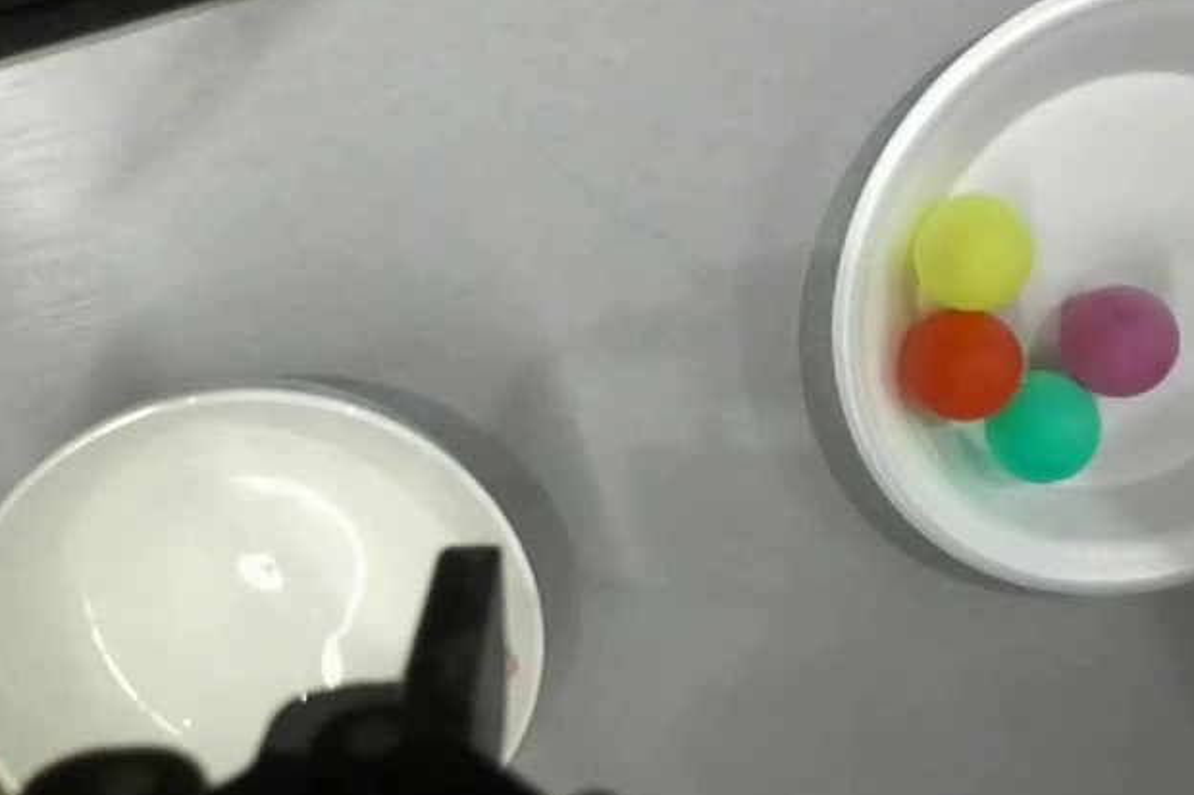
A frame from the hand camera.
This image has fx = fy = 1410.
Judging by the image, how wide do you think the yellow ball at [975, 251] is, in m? Roughly 0.040 meters.
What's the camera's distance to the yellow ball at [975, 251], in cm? Roughly 46.2 centimeters.
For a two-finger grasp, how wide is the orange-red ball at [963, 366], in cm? Roughly 4.3 centimeters.
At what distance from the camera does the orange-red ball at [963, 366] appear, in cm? Roughly 46.4 centimeters.
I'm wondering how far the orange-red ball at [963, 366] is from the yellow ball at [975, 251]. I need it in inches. Roughly 1.5 inches.
